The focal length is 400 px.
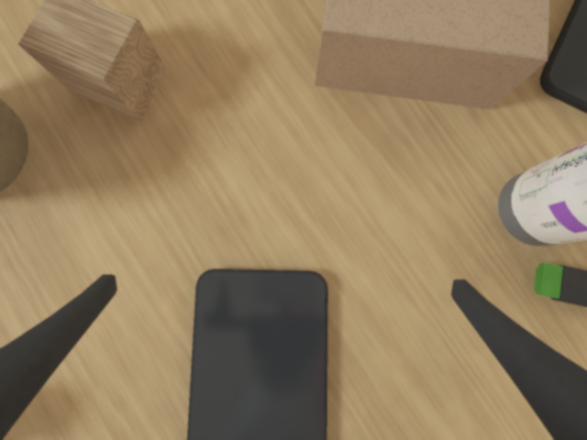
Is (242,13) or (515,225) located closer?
(515,225)

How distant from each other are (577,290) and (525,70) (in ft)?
0.408

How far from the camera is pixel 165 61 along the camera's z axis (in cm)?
25.5

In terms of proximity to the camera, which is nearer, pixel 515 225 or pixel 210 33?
pixel 515 225

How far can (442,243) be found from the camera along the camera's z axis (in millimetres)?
240

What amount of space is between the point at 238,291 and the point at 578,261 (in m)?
0.201

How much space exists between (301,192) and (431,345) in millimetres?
116

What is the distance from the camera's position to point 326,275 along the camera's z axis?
236 mm

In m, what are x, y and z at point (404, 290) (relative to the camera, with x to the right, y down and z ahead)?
(0.064, 0.041, 0.235)

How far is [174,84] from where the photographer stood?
25.2cm

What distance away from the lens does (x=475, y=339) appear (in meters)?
0.232

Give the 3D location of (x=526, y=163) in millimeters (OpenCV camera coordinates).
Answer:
(144, -35, 249)

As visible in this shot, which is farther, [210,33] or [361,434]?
[210,33]

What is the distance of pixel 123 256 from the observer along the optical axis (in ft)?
0.772

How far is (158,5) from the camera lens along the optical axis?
0.261 metres

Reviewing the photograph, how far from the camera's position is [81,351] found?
227 mm

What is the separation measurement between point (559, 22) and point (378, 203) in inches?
6.80
